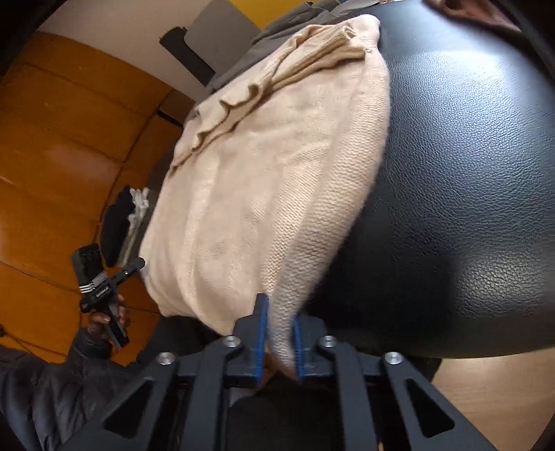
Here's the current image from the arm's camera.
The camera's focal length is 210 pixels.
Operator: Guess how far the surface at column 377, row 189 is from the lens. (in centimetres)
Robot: I'd estimate 11.3 centimetres.
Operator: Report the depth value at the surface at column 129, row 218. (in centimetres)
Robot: Close to 57.1 centimetres.
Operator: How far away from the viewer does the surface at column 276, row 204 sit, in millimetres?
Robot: I'd say 136 millimetres.
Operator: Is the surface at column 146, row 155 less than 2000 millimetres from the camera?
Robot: yep
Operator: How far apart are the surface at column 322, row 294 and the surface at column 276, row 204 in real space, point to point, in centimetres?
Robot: Roughly 6.3 centimetres.
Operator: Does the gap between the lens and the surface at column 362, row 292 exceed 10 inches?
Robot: nope
